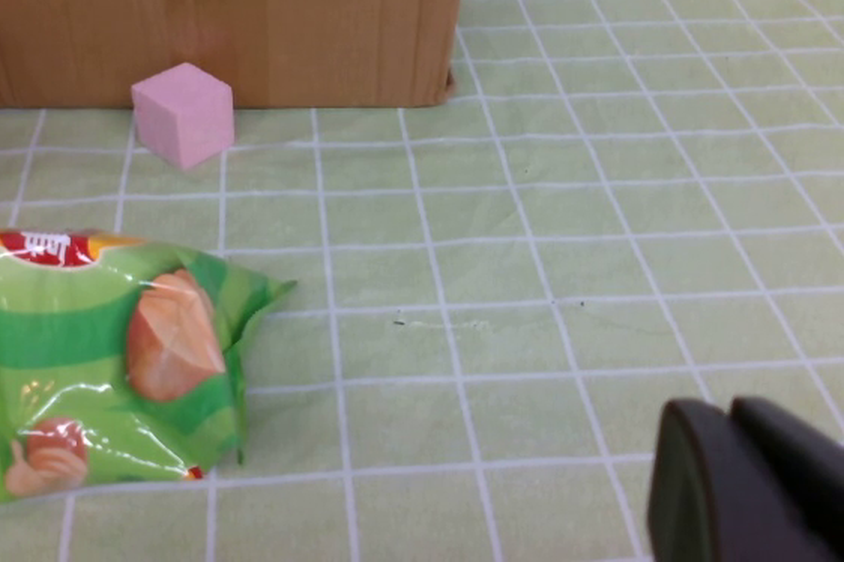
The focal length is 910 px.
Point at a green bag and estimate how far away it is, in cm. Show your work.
Position in the image: (50, 359)
Opposite edges: (88, 233), (88, 484)
Apparent size = 484 − 233 = 251 px
Real size ≈ 9.0 cm
Depth = focal length × real size / apparent size = 910 × 9.0 / 251 = 32.6 cm
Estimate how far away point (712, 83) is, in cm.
54.7
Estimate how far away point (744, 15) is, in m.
0.609
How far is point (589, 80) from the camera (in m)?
0.545
